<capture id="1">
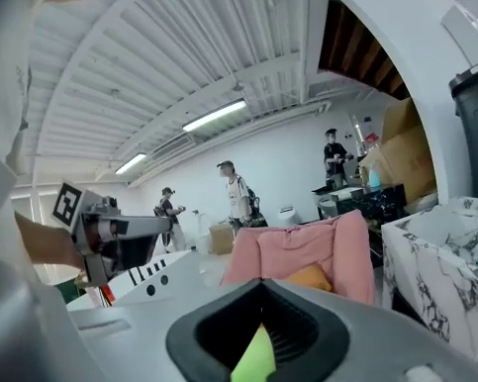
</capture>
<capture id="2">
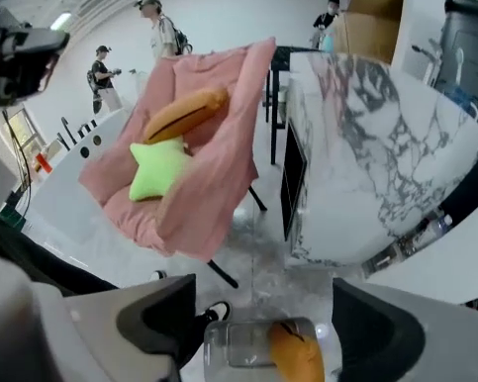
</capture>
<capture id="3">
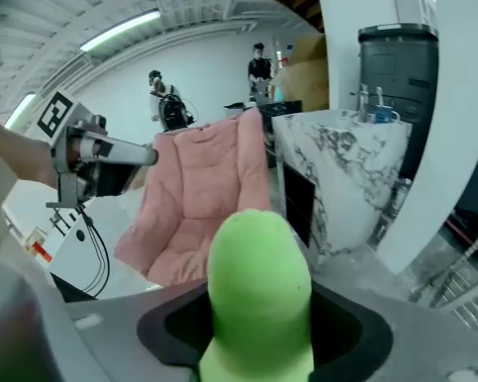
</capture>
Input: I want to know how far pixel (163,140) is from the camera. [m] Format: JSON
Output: {"answer_m": 0.84}
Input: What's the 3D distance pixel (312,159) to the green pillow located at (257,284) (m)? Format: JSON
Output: {"answer_m": 0.52}
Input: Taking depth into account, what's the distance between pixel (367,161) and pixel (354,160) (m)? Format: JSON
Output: {"answer_m": 0.08}
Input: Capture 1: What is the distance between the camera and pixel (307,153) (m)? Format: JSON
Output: {"answer_m": 3.14}
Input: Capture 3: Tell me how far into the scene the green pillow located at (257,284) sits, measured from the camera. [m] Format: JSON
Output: {"answer_m": 0.05}
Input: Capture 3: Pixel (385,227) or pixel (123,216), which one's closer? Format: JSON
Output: {"answer": "pixel (385,227)"}
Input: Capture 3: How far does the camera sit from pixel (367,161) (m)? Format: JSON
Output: {"answer_m": 0.39}
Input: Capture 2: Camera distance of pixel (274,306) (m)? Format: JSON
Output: {"answer_m": 0.57}
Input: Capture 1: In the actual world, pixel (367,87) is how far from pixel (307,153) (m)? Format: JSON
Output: {"answer_m": 2.01}
